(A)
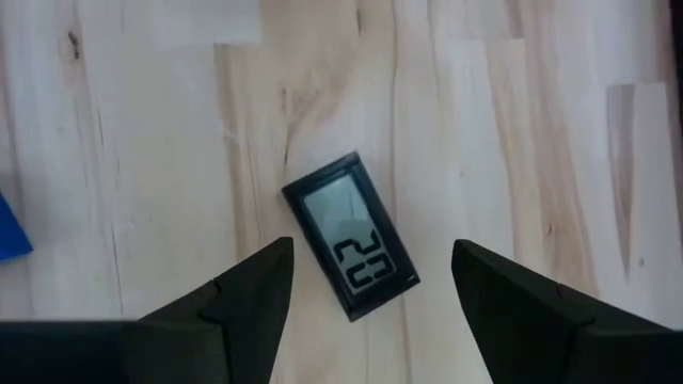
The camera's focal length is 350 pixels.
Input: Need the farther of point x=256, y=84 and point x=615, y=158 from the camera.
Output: point x=615, y=158
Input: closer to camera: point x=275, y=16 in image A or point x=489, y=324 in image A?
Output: point x=489, y=324 in image A
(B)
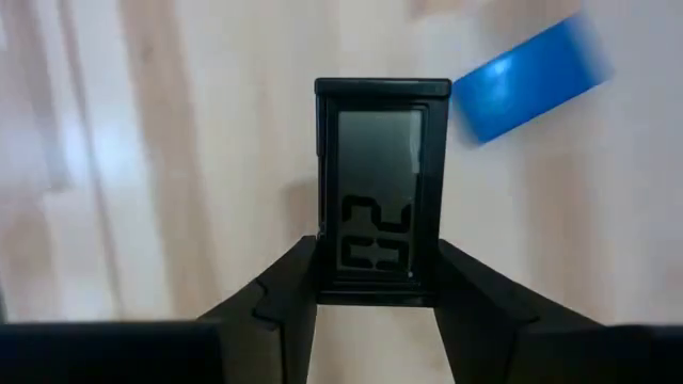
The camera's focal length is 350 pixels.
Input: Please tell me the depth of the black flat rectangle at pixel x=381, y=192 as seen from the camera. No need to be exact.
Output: 4 inches
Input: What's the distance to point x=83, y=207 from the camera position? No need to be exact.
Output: 9 inches
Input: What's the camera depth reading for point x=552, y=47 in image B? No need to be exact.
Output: 6 inches
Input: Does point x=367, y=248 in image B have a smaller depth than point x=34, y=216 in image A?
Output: yes
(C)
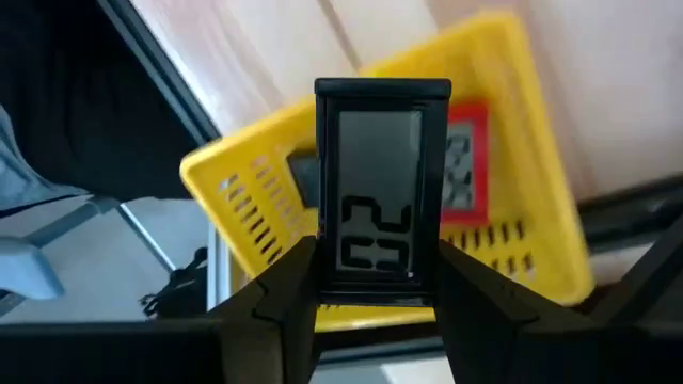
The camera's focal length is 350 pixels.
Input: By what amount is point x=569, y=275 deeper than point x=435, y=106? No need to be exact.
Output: 2 inches
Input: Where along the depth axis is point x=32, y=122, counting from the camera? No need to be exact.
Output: 19 inches
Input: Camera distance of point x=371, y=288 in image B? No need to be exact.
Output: 4 inches
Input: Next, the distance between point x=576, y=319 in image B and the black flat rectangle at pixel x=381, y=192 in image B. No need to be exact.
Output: 2 inches
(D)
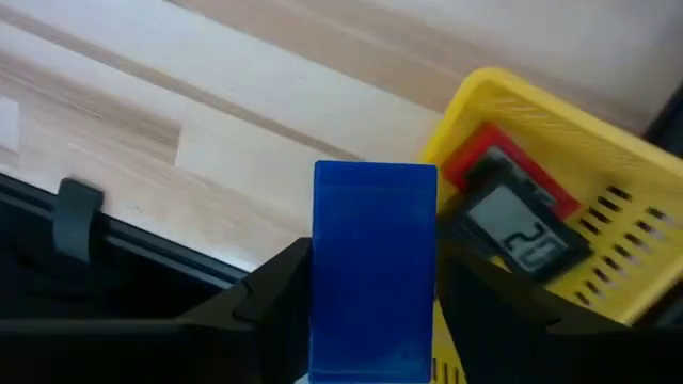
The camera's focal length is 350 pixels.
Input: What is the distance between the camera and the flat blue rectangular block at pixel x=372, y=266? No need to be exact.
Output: 4 inches
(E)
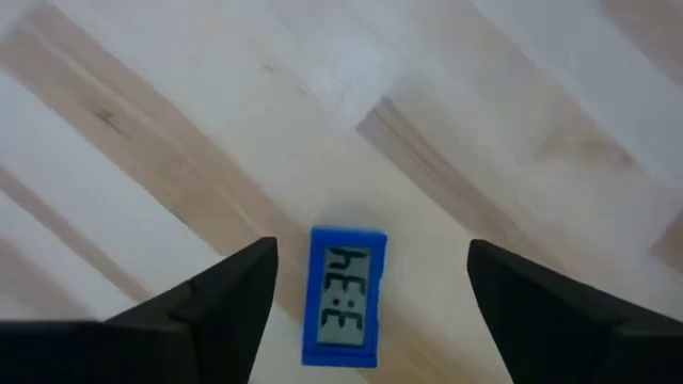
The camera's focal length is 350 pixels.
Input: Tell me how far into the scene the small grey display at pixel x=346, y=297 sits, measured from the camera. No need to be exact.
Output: 6 inches
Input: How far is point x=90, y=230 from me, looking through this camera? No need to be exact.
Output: 7 inches
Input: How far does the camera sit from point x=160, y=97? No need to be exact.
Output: 7 inches
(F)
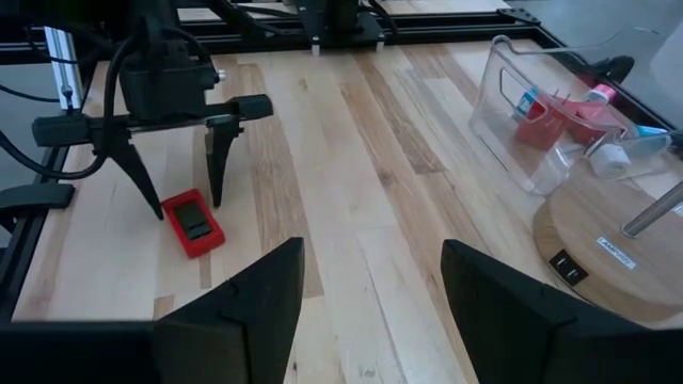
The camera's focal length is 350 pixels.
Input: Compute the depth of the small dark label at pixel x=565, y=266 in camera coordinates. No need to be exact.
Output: 12 inches
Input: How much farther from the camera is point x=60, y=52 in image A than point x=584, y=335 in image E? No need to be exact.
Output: 3 inches
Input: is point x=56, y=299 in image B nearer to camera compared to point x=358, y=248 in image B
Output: no
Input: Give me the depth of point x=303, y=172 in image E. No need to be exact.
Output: 7 inches
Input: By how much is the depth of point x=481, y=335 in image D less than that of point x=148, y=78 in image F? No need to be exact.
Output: 7 inches
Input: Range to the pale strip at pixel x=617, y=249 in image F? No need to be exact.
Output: 12 inches
